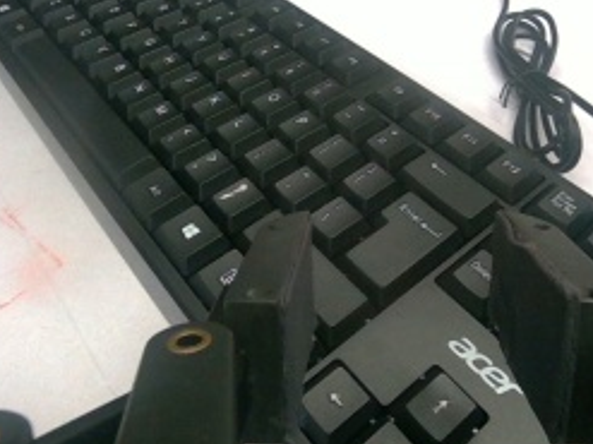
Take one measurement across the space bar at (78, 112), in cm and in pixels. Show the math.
Actual span: about 1.6 cm
Endpoints: (66, 122), (98, 96)
Span in the image = sqrt((98 - 66)^2 + (122 - 96)^2) = 41 px
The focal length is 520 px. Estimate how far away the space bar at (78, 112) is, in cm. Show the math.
Depth = focal length * actual span / span in the image = 520 * 1.6 / 41 = 20.3 cm
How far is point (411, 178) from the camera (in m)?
0.179
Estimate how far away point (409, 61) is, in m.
0.262
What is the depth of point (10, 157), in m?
0.216
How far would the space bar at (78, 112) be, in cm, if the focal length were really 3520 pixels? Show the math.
Depth = focal length * actual span / span in the image = 3520 * 1.6 / 41 = 137.4 cm
